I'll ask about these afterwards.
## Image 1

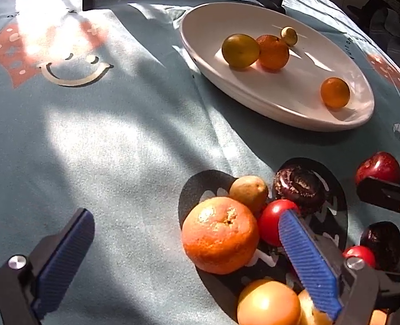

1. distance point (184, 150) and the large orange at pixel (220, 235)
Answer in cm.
8.5
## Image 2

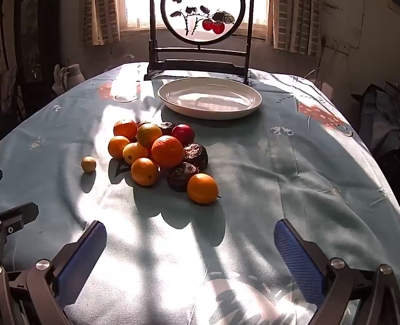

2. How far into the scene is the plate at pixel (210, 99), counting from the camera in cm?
50.5
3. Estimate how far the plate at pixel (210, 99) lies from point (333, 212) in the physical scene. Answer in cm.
39.6
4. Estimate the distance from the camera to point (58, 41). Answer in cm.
117.4
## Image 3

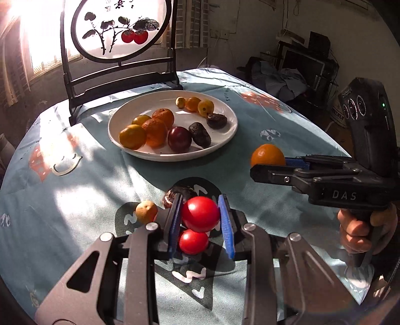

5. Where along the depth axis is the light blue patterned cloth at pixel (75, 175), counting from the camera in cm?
19.9
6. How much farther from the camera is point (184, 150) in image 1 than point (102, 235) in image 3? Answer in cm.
13.5
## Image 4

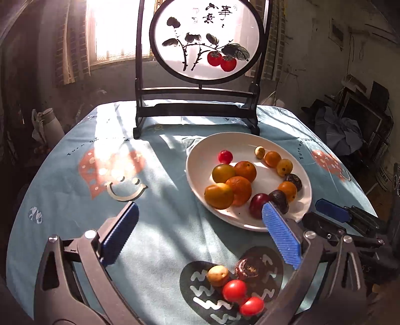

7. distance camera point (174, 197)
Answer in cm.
24.9
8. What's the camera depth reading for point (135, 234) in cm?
18.9
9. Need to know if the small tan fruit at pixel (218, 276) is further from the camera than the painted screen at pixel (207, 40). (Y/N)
N
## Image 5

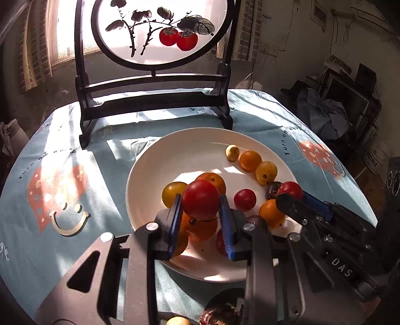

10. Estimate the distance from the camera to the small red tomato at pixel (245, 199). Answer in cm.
19.0
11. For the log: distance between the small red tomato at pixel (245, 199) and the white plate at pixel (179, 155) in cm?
13.1
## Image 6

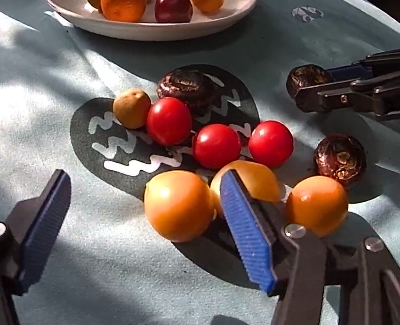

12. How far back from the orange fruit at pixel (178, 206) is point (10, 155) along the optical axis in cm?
2.8
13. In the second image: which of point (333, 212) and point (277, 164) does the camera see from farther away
point (277, 164)
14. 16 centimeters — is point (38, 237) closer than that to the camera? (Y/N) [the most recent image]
Y
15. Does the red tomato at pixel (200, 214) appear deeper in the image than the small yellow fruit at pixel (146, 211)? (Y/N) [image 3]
N
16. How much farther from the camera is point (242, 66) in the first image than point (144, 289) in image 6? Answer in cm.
11.5
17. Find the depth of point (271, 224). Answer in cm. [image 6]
8.8
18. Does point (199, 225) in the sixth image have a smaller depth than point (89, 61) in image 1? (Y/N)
Y
